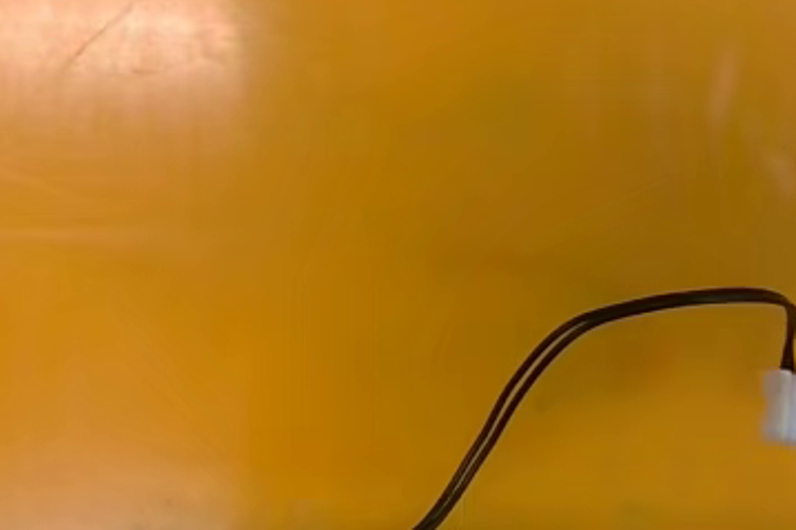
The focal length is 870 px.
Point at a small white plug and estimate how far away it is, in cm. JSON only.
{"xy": [790, 406], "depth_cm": 12.0}
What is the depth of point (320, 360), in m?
0.121
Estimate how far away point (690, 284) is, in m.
0.117
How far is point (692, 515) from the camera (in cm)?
12.5
